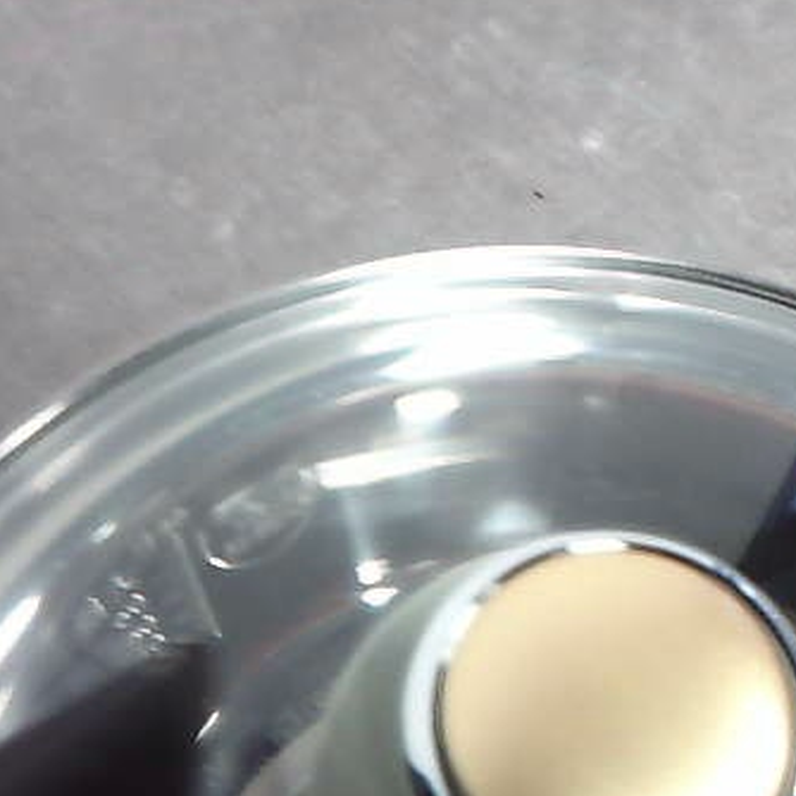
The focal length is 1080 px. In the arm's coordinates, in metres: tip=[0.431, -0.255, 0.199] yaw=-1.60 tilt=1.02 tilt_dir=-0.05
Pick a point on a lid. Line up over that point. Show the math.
Lid: pixel (392, 420)
Going straight down, the gripper lands at: (543, 663)
Error right in the image: about -0.029 m
Error up in the image: about 0.081 m
Image right, in the arm's axes = (cos(yaw), sin(yaw)) = (cos(-1.60), sin(-1.60)) = (-0.029, -1.000)
Image up, in the arm's axes = (-sin(yaw), cos(yaw)) = (1.000, -0.029)
Move = error right * image right + error up * image up = -0.029 * (-0.029, -1.000) + 0.081 * (1.000, -0.029) = (0.082, 0.027) m
Target = tip + move = (0.431, -0.255) + (0.082, 0.027) = (0.513, -0.228) m
Distance to move = sqrt(0.082^2 + 0.027^2) = 0.086 m
Already lined up (within 0.02 m)? 0.086 >= 0.02, so no
